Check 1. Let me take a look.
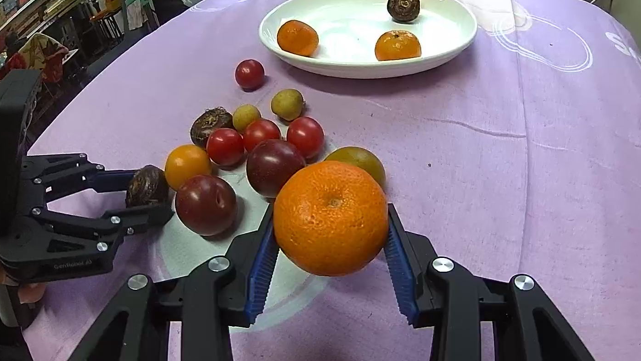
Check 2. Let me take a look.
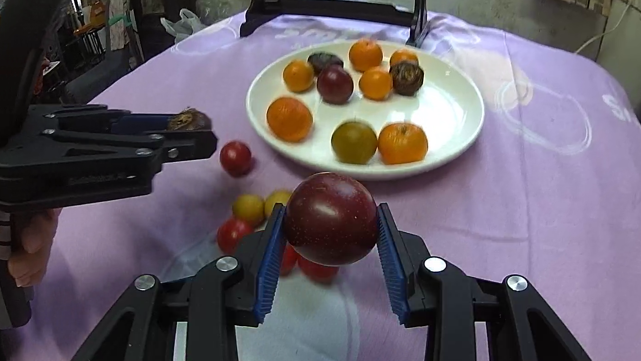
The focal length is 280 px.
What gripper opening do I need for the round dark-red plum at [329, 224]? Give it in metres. about 0.037 metres
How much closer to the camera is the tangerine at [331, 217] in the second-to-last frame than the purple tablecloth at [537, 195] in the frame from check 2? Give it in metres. 0.110 metres
